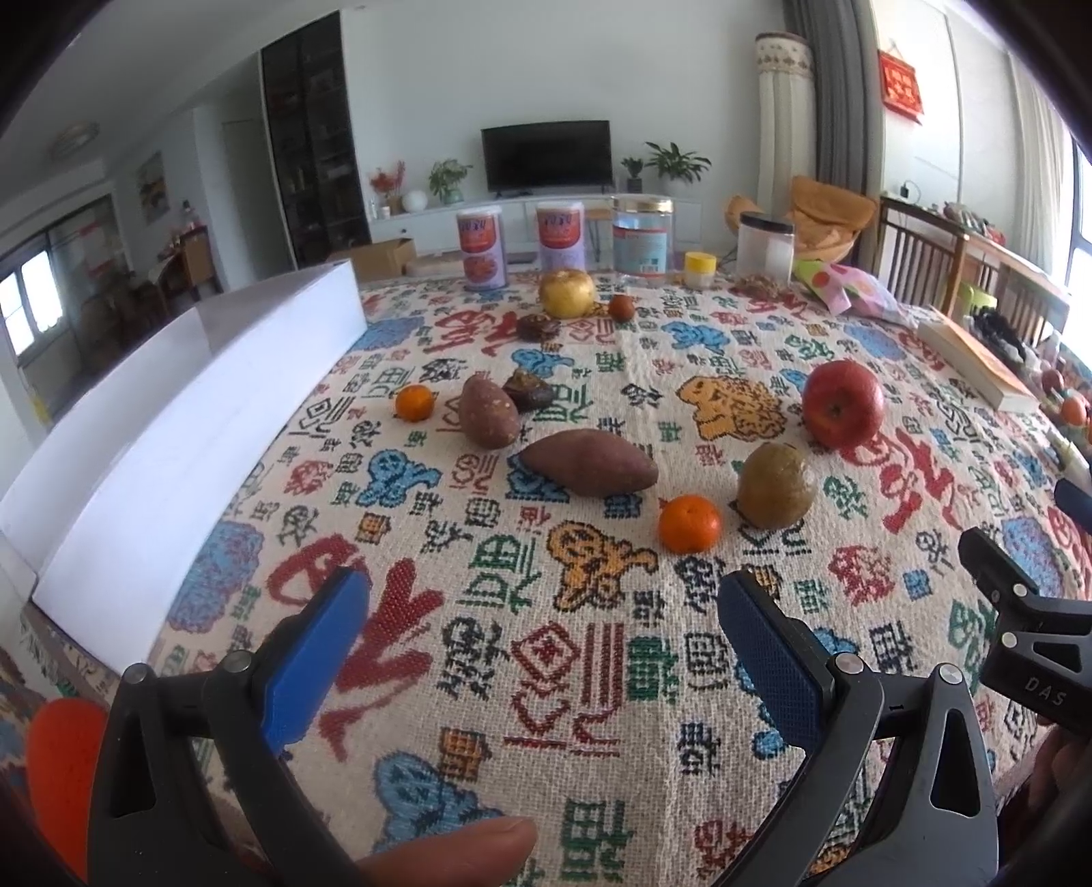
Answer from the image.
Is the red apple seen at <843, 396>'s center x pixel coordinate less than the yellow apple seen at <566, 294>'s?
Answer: no
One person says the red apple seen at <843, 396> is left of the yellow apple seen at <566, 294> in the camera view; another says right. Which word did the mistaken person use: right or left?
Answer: left
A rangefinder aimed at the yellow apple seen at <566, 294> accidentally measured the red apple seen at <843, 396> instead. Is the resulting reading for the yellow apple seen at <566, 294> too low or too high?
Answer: too low
